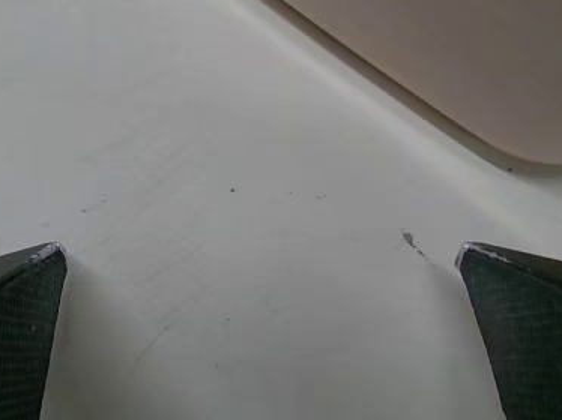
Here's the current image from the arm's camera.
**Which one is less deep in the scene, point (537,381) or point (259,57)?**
point (537,381)

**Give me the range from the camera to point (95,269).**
About 106 mm from the camera.

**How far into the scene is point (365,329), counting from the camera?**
I'd say 113 mm.

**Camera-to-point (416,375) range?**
About 110 mm.

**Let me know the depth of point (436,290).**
About 120 mm from the camera.

